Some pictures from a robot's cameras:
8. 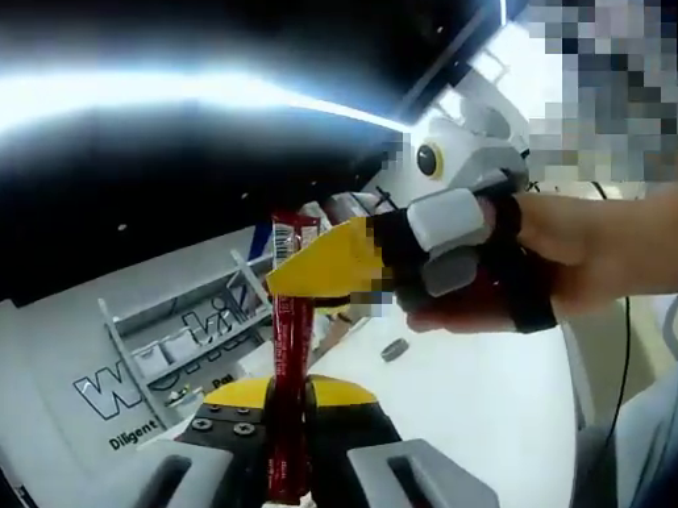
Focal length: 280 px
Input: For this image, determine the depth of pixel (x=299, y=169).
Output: Estimated at 3.81 metres.
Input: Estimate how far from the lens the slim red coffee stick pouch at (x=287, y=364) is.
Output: Roughly 0.11 metres from the viewpoint.
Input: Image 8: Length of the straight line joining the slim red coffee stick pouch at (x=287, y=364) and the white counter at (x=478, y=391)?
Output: Around 0.34 metres, point to point.
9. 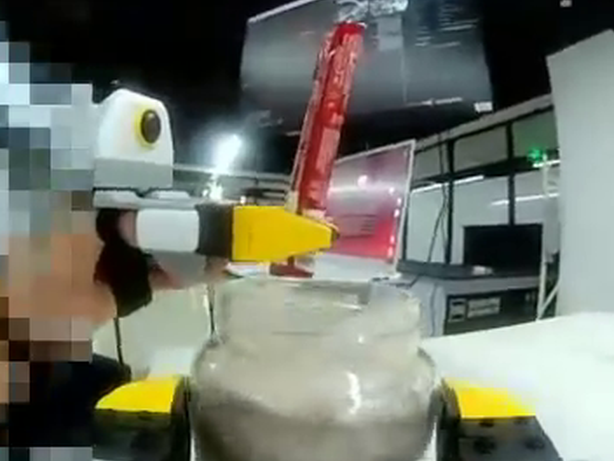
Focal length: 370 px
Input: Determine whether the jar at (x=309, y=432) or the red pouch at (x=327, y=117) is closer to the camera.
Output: The jar is closer.
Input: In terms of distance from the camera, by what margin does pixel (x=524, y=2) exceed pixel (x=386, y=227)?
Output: Depth difference is 1.22 metres.
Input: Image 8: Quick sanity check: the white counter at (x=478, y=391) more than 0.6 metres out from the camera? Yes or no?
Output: no
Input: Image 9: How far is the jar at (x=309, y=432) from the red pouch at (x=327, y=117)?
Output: About 0.15 metres.
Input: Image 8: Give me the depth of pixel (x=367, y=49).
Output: The camera is 2.51 metres from pixel (x=367, y=49).
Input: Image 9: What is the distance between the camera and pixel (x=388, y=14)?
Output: Estimated at 0.66 metres.
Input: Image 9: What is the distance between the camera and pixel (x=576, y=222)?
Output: Somewhere near 2.16 metres.
